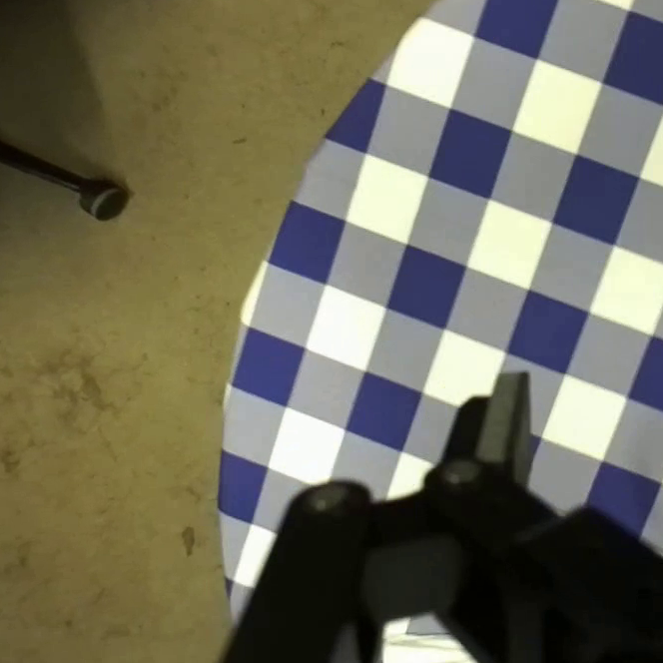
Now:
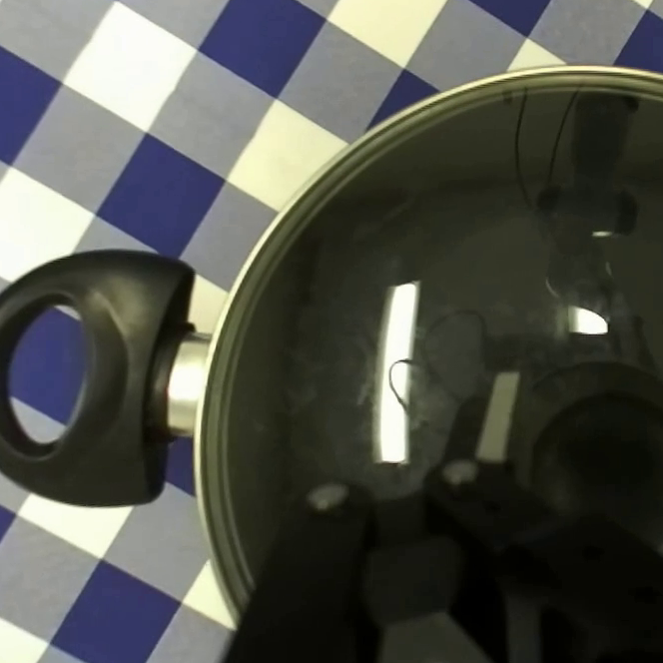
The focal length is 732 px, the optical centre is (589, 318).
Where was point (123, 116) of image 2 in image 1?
[636, 325]
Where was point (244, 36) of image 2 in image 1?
out of view
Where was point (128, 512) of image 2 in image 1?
out of view
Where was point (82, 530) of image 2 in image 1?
hidden
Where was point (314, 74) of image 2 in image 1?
out of view
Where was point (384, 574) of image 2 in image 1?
on the gripper
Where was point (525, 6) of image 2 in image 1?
out of view
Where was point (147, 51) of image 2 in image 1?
[644, 275]
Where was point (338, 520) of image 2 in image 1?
on the gripper
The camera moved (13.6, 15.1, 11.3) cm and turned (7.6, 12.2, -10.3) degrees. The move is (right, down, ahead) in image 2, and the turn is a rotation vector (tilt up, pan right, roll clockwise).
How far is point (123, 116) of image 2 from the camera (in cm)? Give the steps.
In image 1: (636, 325)
Lens distortion: small
Corrected for the turn = (636, 325) rotated by (-7.6, -12.2, 10.3) degrees = (469, 417)
Shift in x = 469 - 123 = 346 px
Pixels from centre = 469 - 589 = -120 px
Depth = (focal length * move right - pixels from centre * move ahead) / shift = (732 * 13.6 - (-120) * 11.3) / 346 = (9955.2 - (-1356)) / 346 = 11311.2 / 346 = 32.7 cm
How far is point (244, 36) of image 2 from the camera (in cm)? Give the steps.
In image 1: out of view, so can't triangulate
Depth ≈ 33.4 cm
